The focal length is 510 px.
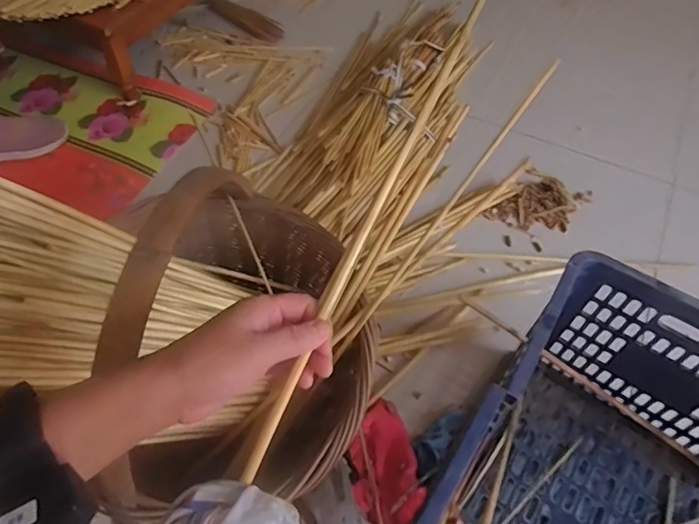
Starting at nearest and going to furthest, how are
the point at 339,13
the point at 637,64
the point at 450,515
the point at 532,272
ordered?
the point at 450,515 → the point at 532,272 → the point at 637,64 → the point at 339,13

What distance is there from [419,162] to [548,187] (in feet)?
0.865

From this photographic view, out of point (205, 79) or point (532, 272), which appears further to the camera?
point (205, 79)

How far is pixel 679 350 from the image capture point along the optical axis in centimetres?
72.5

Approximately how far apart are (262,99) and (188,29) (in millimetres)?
425

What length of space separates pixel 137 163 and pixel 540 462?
3.171 ft

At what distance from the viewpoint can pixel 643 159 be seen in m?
1.194

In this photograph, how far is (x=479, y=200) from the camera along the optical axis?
107.5 cm

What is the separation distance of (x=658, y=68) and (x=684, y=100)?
10.7 cm

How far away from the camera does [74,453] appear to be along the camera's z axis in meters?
0.306

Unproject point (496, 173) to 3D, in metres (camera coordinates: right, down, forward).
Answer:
(0.327, -0.208, 1.195)

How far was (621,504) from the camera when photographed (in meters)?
0.803

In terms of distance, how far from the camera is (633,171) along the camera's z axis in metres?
1.178

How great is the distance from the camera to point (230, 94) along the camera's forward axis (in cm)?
129.4

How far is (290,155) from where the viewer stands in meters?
1.133

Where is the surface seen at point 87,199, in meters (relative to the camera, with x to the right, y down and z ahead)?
(-0.582, -0.137, 1.051)

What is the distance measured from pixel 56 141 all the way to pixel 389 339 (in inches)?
35.00

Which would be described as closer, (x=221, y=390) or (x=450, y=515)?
(x=221, y=390)

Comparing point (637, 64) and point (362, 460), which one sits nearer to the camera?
point (362, 460)

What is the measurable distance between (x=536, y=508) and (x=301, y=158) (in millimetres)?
754

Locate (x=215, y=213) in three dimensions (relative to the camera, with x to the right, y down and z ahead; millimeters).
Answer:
(-212, -77, 778)

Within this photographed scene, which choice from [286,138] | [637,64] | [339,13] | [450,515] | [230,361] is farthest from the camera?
[339,13]

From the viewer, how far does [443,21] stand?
4.773ft
